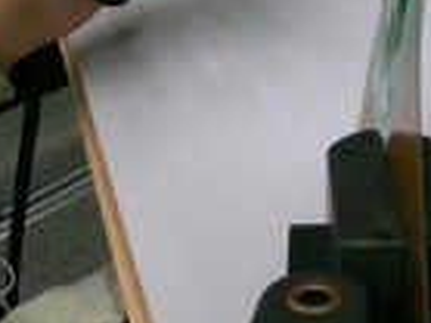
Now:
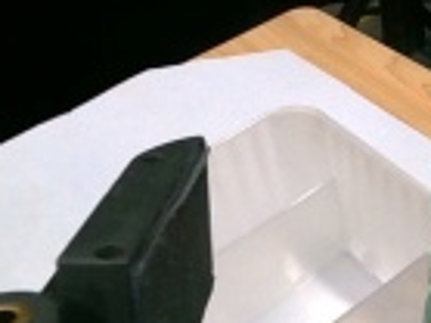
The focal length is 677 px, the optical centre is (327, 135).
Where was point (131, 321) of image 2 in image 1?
on the gripper
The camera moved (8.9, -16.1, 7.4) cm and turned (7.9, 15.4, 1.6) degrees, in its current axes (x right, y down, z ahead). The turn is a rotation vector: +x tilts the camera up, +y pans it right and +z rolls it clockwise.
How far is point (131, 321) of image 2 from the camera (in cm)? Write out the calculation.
Same point in image 1: it moves with the camera, so can't triangulate
Depth ≈ 6.9 cm
